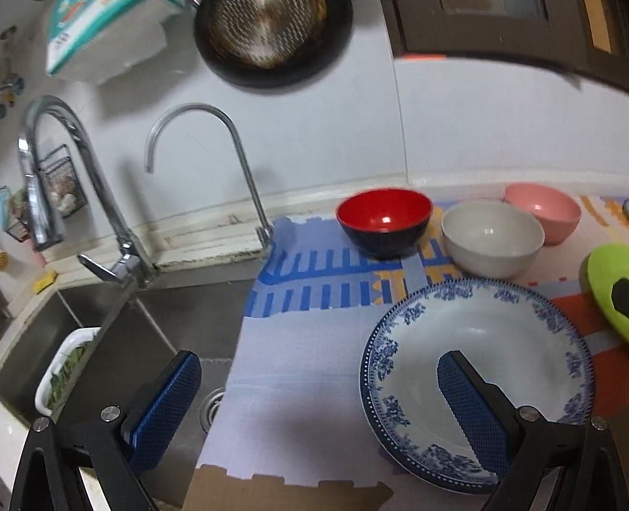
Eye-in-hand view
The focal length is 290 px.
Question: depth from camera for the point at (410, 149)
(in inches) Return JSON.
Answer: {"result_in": 16.4}

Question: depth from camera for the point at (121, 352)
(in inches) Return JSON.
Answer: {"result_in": 16.2}

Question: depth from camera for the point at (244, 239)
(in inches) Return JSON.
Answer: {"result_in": 19.6}

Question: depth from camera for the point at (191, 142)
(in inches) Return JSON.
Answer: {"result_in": 17.2}

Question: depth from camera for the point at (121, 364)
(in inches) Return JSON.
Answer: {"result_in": 15.9}

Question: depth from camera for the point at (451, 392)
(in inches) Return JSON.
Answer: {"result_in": 3.6}

